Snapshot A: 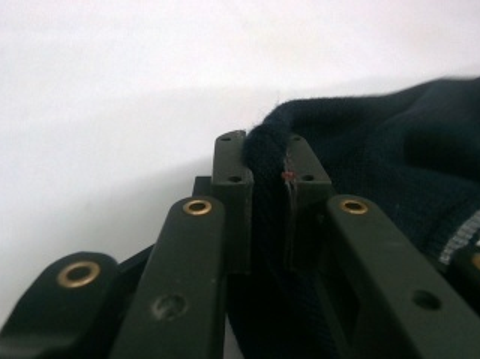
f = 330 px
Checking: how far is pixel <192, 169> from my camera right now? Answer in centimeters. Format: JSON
{"value_cm": 16.6}
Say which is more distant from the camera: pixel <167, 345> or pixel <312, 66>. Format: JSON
{"value": "pixel <312, 66>"}
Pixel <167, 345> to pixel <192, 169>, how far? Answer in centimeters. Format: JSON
{"value_cm": 12.5}
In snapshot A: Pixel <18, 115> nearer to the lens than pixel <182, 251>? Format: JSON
{"value": false}
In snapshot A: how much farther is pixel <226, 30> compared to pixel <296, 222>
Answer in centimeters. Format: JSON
{"value_cm": 15.5}
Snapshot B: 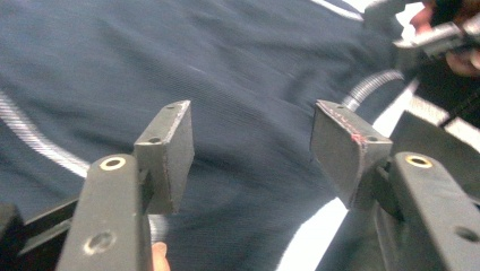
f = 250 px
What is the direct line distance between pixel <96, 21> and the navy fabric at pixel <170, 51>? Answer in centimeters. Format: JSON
{"value_cm": 8.5}
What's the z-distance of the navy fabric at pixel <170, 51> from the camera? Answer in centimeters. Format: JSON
{"value_cm": 22.4}
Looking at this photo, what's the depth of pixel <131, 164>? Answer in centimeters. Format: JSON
{"value_cm": 7.3}
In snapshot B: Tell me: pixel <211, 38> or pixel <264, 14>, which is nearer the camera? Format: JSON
{"value": "pixel <211, 38>"}
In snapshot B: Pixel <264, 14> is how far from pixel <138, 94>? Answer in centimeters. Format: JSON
{"value_cm": 19.0}
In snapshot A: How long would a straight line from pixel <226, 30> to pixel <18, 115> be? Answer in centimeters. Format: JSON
{"value_cm": 15.5}
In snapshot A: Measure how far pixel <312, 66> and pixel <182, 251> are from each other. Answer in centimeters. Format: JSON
{"value_cm": 21.9}
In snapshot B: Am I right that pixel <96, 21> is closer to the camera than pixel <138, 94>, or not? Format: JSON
{"value": false}
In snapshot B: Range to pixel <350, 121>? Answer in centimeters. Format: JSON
{"value_cm": 9.2}
